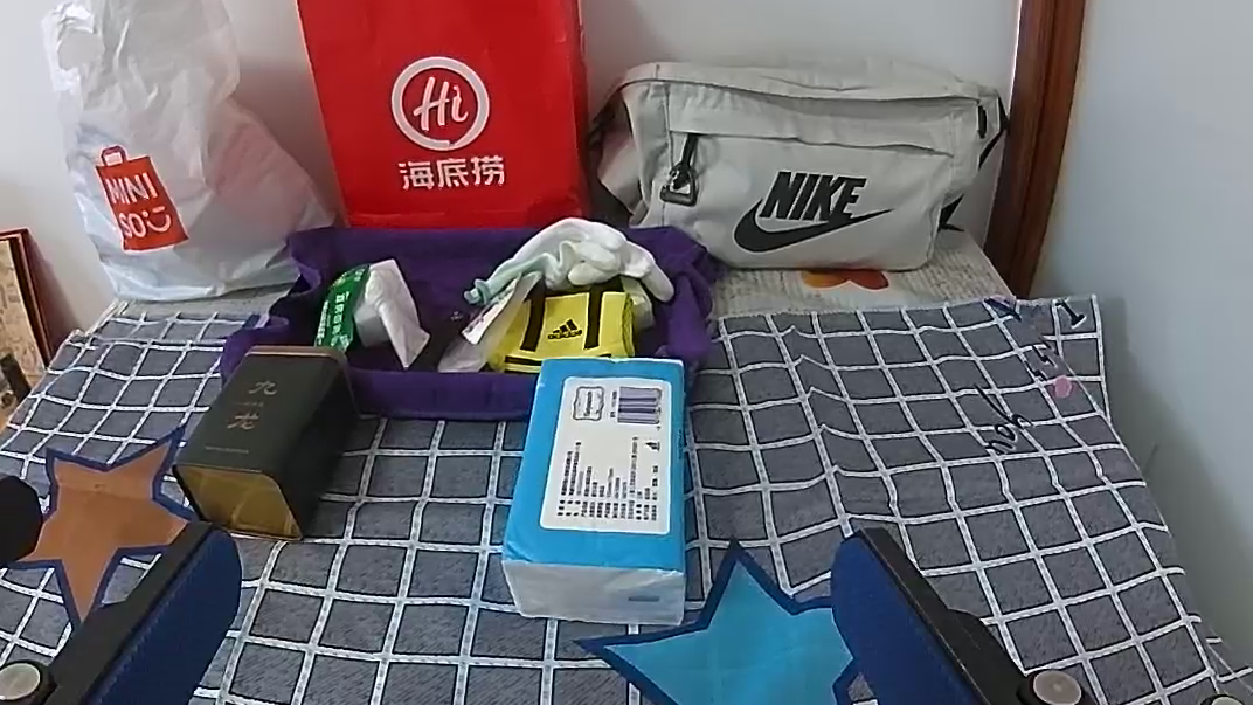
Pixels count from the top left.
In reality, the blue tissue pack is 3 in wide.
